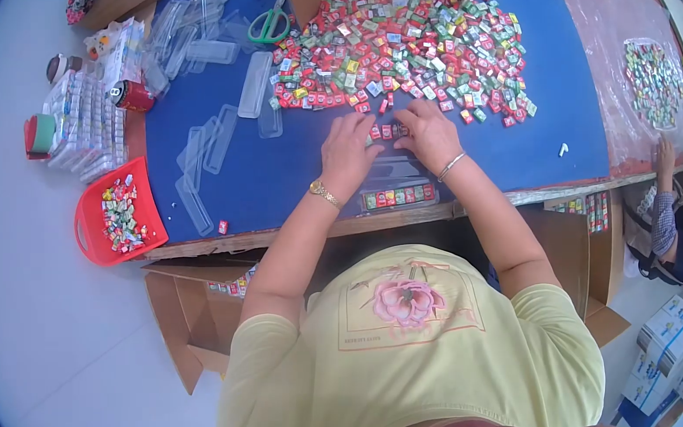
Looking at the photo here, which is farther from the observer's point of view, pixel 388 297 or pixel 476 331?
pixel 388 297

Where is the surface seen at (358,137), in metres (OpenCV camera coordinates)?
(0.025, -0.117, 0.401)

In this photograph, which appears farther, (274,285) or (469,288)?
(274,285)

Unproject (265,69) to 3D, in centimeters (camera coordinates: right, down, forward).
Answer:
(-15.1, -28.0, 45.9)

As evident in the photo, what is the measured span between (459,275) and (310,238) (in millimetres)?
215

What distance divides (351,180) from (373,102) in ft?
0.52

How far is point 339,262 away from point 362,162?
0.579ft

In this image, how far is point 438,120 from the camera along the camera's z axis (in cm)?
37.5

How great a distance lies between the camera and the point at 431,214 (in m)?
0.46

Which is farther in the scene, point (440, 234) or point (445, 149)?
point (440, 234)

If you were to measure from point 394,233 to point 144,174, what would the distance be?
1.987 ft

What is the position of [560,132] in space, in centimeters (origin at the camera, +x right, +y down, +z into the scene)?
(46.0, -17.1, 41.0)

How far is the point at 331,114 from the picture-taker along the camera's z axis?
0.47 metres

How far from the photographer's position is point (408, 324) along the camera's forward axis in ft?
0.80

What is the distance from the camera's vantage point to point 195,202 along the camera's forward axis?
518mm

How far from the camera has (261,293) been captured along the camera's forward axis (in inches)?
13.80

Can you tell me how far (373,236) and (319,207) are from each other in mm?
183

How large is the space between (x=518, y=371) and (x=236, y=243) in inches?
19.49

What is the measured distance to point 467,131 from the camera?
1.460 ft

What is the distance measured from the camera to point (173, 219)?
537 mm

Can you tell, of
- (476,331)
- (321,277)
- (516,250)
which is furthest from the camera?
(321,277)

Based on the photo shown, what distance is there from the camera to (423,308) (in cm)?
25.6

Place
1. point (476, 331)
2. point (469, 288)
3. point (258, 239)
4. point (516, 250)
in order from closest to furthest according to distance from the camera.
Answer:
point (476, 331), point (469, 288), point (516, 250), point (258, 239)
